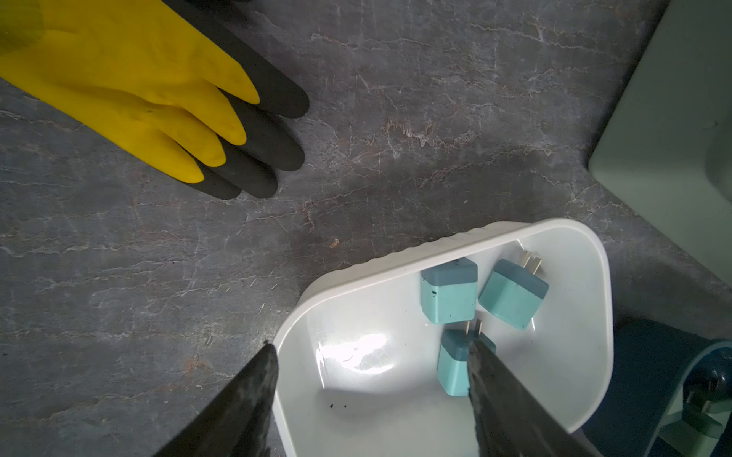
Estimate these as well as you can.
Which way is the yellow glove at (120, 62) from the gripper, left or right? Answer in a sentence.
To reach the yellow glove at (120, 62), the hand has to go left.
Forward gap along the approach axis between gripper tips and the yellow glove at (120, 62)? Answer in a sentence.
For the fingertips to be even with the yellow glove at (120, 62), the arm must advance 11.0 cm.
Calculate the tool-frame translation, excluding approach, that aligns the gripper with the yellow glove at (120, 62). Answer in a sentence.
The in-plane displacement from the gripper axis to the yellow glove at (120, 62) amounts to 14.4 cm left and 9.9 cm up.
